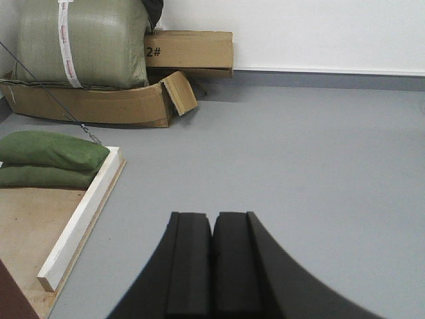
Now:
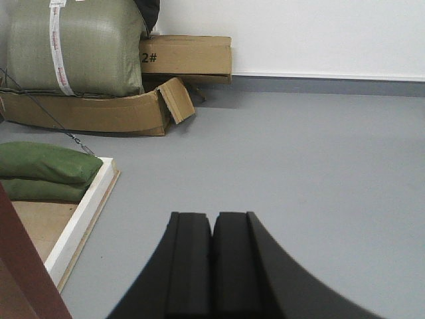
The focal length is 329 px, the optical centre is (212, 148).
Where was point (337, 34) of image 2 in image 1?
[336, 29]
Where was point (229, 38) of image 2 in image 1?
[230, 33]
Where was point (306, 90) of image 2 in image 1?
[306, 84]
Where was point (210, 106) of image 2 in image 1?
[212, 100]
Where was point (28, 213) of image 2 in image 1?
[39, 198]
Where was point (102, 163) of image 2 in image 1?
[109, 151]
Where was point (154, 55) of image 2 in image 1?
[158, 49]
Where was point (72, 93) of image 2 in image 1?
[80, 85]
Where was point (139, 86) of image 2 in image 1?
[144, 78]
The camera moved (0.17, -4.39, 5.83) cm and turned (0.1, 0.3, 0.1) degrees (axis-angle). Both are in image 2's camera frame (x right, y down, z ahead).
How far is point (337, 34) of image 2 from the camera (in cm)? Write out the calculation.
Match in image 1: (336, 29)
Lens distortion: small
Corrected for the turn = (336, 29) rotated by (-0.1, -0.3, -0.1) degrees = (334, 30)
Parallax in y = 30 − 34 = -4 px, too small to triangulate
Estimated depth ≈ 190.6 cm
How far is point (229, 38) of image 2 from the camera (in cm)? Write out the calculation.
Match in image 1: (230, 33)
Lens distortion: small
Corrected for the turn = (230, 33) rotated by (-0.1, -0.3, -0.1) degrees = (228, 34)
Parallax in y = 34 − 38 = -4 px, too small to triangulate
Estimated depth ≈ 190.3 cm
